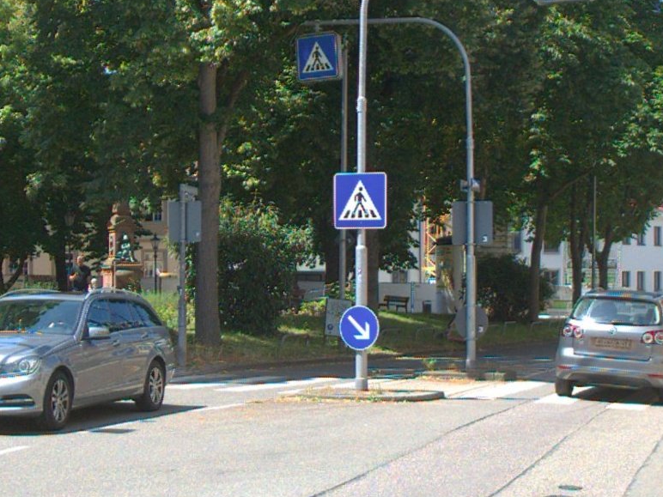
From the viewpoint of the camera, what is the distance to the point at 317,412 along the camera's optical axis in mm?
16279

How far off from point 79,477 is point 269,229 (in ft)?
80.0

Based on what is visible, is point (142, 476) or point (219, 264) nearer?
point (142, 476)

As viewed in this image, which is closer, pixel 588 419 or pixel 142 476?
pixel 142 476

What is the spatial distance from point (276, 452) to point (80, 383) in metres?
3.21

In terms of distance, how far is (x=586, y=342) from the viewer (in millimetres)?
20346

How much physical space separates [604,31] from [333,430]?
36.4m

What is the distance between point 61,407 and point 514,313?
1805 inches

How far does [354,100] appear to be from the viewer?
35851 mm

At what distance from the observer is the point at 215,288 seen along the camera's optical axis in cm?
3480

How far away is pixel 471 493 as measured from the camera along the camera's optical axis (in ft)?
35.3

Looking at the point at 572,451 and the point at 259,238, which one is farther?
the point at 259,238

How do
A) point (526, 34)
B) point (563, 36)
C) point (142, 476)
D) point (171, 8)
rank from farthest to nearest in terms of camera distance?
point (563, 36), point (526, 34), point (171, 8), point (142, 476)

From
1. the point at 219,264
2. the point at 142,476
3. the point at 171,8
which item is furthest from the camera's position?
the point at 219,264

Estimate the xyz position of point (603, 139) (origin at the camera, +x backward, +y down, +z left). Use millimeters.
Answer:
(-49175, -3600, -9365)

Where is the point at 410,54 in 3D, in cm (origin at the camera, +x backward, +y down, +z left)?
(-3594, -473, -198)

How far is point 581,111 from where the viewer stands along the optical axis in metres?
45.6

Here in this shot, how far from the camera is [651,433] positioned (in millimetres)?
15832

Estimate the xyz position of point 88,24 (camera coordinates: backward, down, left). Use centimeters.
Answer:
(-2962, -458, 522)

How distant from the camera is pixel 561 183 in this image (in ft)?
187

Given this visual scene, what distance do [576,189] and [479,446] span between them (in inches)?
2082

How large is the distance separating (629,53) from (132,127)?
1015 inches

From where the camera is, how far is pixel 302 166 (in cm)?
3790
